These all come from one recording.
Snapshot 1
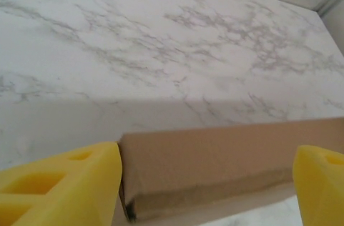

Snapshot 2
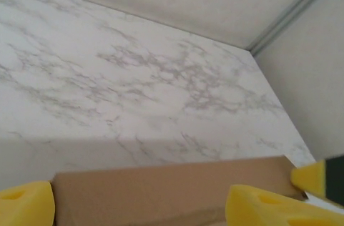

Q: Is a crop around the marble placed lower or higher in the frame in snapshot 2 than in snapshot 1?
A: Lower
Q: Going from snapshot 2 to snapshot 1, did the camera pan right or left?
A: Left
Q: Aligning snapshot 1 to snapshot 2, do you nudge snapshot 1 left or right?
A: Left
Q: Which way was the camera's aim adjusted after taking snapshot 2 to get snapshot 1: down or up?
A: Down
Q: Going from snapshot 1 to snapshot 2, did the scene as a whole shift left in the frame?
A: Yes
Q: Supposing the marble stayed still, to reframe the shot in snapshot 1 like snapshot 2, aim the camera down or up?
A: Up
